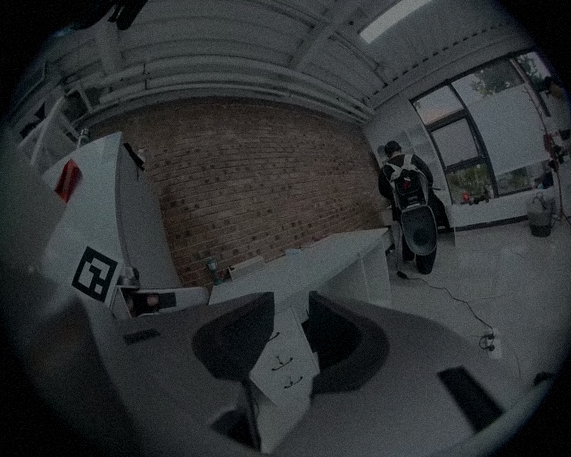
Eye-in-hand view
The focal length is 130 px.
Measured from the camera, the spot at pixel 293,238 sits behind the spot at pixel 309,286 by 27.9 inches.
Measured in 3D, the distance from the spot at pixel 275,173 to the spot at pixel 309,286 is 41.1 inches.
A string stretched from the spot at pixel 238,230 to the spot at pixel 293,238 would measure 19.4 inches.
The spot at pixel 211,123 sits 38.1 inches from the camera.
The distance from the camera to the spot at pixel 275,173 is 47.9 inches.
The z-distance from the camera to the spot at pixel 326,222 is 56.6 inches.
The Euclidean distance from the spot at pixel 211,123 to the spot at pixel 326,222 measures 60.1 inches.
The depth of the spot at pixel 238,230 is 39.6 inches.
